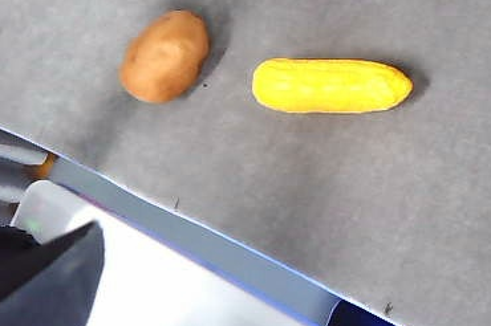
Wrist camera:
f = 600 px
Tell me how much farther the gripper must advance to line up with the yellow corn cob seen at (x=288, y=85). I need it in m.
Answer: Around 0.336 m
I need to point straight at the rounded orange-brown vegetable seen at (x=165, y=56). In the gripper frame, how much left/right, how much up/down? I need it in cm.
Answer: 13.5 cm left, 6.6 cm down
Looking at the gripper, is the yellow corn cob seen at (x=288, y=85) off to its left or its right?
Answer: Left
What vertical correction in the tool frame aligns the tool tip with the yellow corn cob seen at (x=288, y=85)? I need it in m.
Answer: 0.070 m down
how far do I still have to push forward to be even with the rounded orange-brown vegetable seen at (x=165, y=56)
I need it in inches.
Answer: Around 16.0 in
